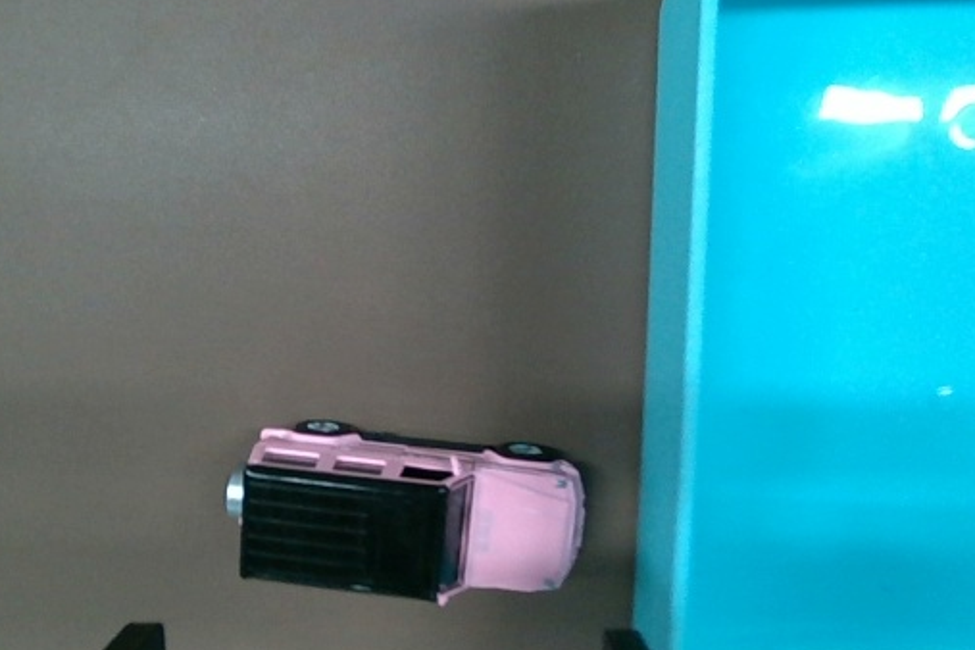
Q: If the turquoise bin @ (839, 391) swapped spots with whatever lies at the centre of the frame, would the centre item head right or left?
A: right
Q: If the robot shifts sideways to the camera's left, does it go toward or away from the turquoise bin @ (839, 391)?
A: away from
